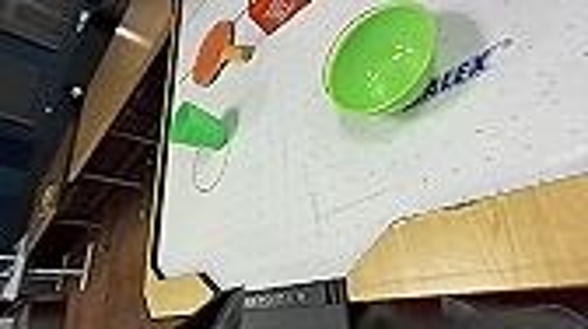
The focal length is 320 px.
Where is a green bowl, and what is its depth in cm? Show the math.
Location: (383, 57)
Edges: (330, 59), (432, 59)
Size in pixels = 432 - 330 = 102 px
True size: about 10.0 cm
Depth = focal length * true size / size in pixels = 320 * 10.0 / 102 = 31.4 cm
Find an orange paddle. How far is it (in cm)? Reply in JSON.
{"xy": [218, 50], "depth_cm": 66.2}
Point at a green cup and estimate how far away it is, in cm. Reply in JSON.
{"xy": [197, 131], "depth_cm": 52.6}
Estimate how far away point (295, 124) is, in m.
0.439
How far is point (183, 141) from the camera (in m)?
0.531
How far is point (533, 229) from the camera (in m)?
0.214
